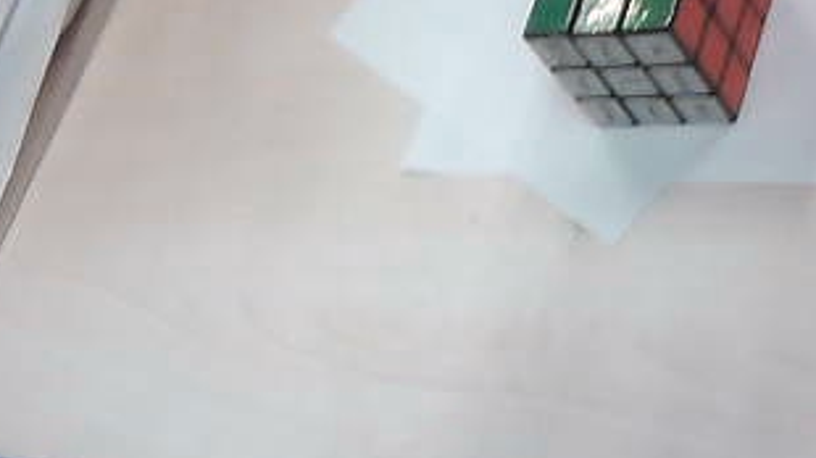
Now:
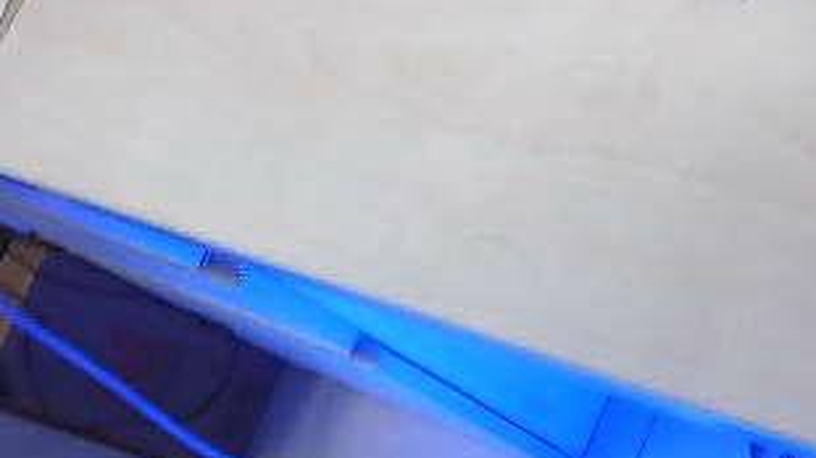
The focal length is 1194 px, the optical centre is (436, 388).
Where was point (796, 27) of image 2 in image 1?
[661, 268]
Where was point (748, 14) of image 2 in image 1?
[620, 259]
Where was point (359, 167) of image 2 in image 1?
[298, 418]
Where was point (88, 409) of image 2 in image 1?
out of view
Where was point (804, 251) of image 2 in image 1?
out of view
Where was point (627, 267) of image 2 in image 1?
out of view
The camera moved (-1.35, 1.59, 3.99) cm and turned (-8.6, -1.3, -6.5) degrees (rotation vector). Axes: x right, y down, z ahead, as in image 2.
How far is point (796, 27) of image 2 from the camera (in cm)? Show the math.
In image 1: (661, 268)
Lens distortion: small
Corrected for the turn = (661, 268) rotated by (8.6, 1.3, 6.5) degrees = (718, 111)
Parallax in y = 111 − 27 = 84 px
Pixels from centre = 111 − 388 = -277 px
Depth = (focal length × move down − pixels from centre × move ahead) / parallax = (1194 × 1.59 − (-277) × 3.99) / 84 = (1898.46 − (-1105.23)) / 84 = 3003.69 / 84 = 35.8 cm
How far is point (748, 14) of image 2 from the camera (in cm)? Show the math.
In image 1: (620, 259)
Lens distortion: small
Corrected for the turn = (620, 259) rotated by (8.6, 1.3, 6.5) degrees = (677, 97)
Parallax in y = 97 − 14 = 83 px
Pixels from centre = 97 − 388 = -291 px
Depth = (focal length × move down − pixels from centre × move ahead) / parallax = (1194 × 1.59 − (-291) × 3.99) / 83 = (1898.46 − (-1161.09)) / 83 = 3059.55 / 83 = 36.9 cm
